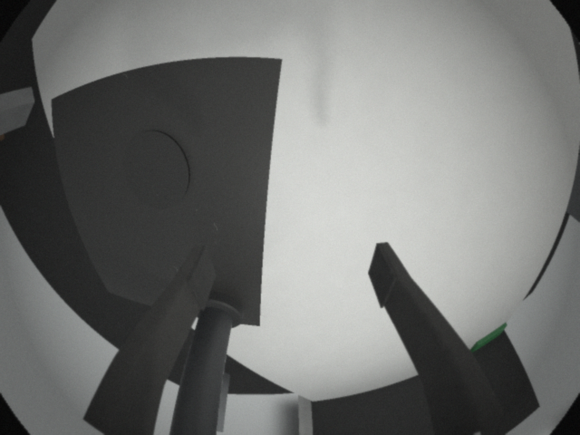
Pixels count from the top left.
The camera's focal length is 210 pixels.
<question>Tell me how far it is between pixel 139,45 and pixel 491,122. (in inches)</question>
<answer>17.3</answer>
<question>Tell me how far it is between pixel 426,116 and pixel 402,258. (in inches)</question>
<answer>7.9</answer>
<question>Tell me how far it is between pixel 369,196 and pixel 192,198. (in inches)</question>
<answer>8.0</answer>
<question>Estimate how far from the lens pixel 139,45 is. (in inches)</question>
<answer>5.1</answer>
